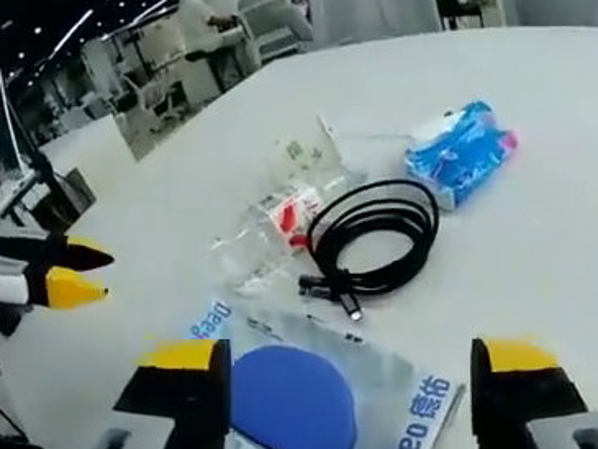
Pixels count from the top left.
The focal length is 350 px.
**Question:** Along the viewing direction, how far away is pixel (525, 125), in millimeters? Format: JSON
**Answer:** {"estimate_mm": 363}

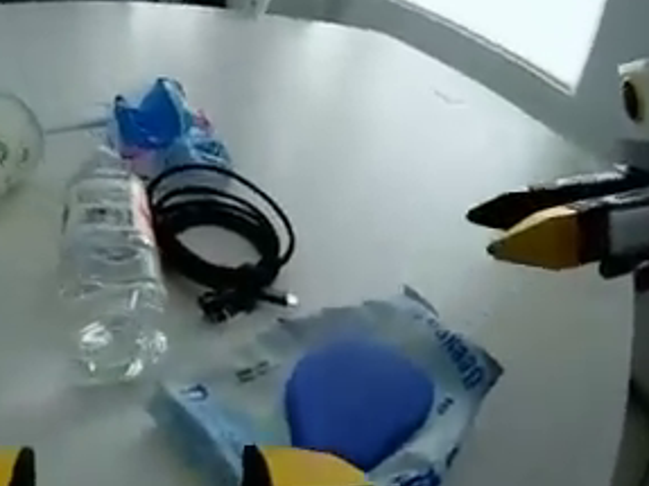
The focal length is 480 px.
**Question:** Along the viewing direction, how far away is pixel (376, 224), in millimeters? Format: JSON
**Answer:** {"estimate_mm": 457}

